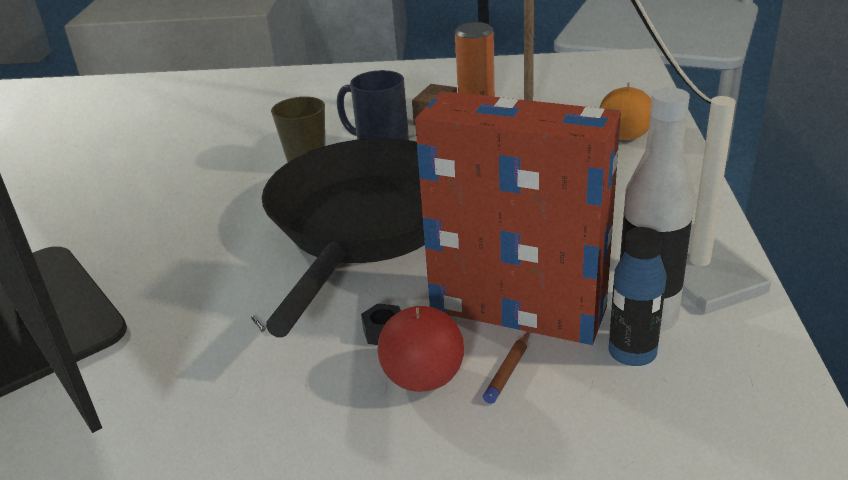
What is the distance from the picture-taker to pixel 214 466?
0.683m

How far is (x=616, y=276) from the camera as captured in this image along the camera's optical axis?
0.715m

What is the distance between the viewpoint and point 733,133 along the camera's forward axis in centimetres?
251.7

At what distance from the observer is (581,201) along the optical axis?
69.4 centimetres

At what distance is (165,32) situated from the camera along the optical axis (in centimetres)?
244.9

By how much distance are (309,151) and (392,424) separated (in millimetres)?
450

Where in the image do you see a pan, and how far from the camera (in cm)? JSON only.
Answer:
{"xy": [344, 208], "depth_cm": 100.5}

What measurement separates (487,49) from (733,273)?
1.550ft

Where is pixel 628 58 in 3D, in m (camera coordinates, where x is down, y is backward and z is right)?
(-0.297, -1.347, 0.334)

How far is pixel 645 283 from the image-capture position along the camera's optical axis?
69.8 centimetres

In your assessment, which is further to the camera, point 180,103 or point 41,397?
point 180,103

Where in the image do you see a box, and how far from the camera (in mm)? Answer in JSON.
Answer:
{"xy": [518, 211], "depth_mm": 725}

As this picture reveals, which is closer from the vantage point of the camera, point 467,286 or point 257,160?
point 467,286

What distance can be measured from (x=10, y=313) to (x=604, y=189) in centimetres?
62.0

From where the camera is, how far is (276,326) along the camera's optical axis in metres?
0.726

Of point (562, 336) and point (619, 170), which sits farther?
point (619, 170)

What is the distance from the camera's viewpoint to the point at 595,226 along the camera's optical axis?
702mm

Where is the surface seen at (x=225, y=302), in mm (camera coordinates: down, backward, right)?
(66, -869, -209)

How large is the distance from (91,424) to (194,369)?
0.168 metres
